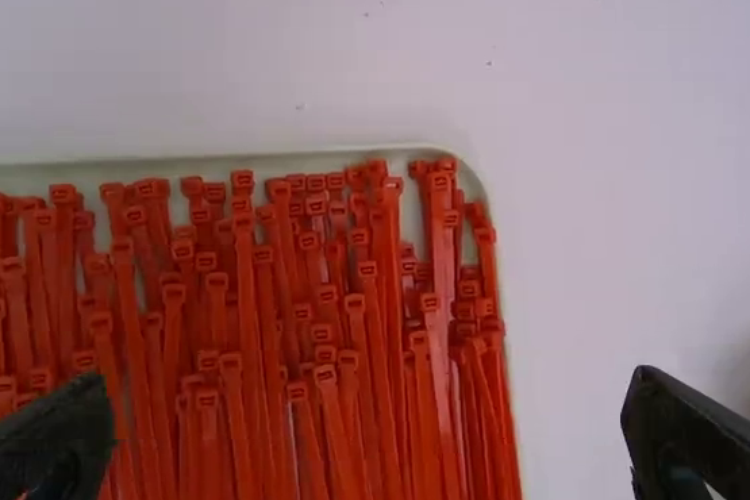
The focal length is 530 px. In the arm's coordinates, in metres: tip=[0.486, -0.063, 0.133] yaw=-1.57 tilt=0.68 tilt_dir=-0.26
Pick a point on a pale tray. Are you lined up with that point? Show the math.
Pale tray: pixel (85, 170)
Where the gripper would land, going straight down: (302, 345)
Error right in the picture ≈ -0.096 m
Error up in the picture ≈ 0.075 m
Picture right, in the arm's axes = (cos(yaw), sin(yaw)) = (cos(-1.57), sin(-1.57)) = (0.001, -1.000)
Picture up, in the arm's axes = (-sin(yaw), cos(yaw)) = (1.000, 0.001)
Move = error right · picture right + error up · picture up = -0.096 · (0.001, -1.000) + 0.075 · (1.000, 0.001) = (0.075, 0.096) m
Goal = tip + move = (0.486, -0.063) + (0.075, 0.096) = (0.561, 0.033) m
Length of the move = √(0.075² + 0.096²) = 0.122 m
Lined up (within 0.02 m)? 0.122 ≥ 0.02, so no
